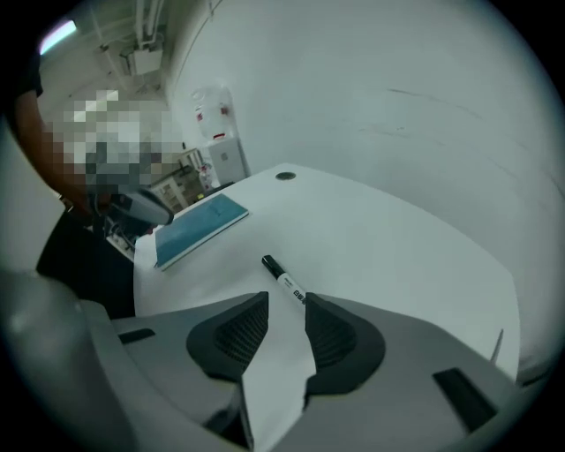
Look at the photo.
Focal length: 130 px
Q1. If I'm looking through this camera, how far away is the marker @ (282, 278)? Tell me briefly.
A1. In this image, the depth of the marker @ (282, 278) is roughly 16.2 centimetres.

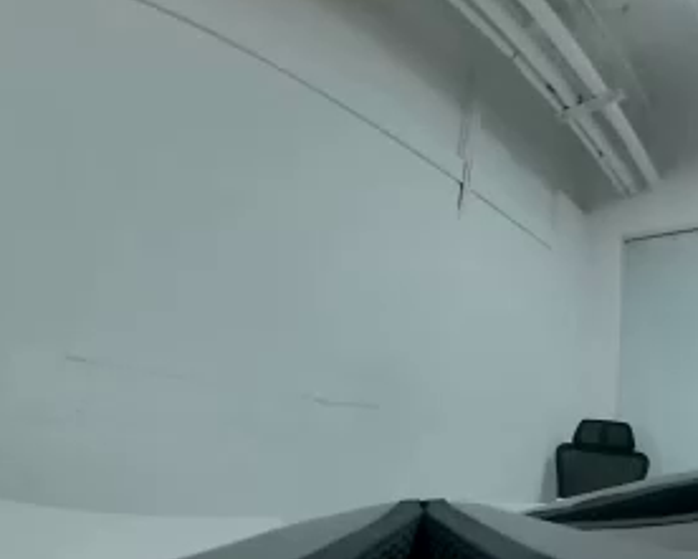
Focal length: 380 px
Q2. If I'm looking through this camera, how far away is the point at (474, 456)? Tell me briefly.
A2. In this image, the depth of the point at (474, 456) is roughly 152.7 centimetres.

